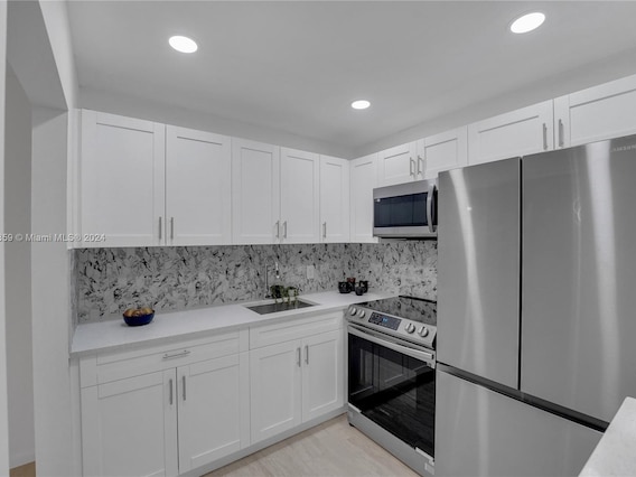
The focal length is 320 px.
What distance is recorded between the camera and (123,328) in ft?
6.79

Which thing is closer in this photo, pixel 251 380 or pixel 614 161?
pixel 614 161

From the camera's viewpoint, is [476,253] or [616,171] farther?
[476,253]

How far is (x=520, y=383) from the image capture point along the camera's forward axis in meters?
1.48

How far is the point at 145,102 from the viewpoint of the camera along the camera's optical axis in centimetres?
242

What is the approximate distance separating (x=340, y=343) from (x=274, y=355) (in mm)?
611

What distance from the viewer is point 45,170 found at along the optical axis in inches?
58.4

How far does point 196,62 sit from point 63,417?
1993mm

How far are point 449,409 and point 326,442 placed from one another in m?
1.05

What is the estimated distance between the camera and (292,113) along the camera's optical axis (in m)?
2.66

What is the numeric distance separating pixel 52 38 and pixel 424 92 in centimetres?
203

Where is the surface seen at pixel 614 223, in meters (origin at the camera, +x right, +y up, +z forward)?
(1.14, 0.06, 1.24)

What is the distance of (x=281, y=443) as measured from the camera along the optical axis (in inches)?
93.7

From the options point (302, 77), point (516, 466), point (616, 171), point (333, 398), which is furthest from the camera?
point (333, 398)

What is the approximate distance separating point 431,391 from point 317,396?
3.20 feet

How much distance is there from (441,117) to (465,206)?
1.32 meters

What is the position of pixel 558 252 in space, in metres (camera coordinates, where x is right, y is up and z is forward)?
(1.02, -0.06, 1.37)

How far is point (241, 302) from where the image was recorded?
2.82 meters

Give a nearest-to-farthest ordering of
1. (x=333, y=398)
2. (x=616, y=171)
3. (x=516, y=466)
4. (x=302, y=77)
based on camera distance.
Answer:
(x=616, y=171)
(x=516, y=466)
(x=302, y=77)
(x=333, y=398)

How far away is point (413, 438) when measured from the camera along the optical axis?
2072mm

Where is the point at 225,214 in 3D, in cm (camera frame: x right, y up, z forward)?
(-68, 18, 240)

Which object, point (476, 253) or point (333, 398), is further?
point (333, 398)

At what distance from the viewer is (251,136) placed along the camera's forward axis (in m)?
2.92
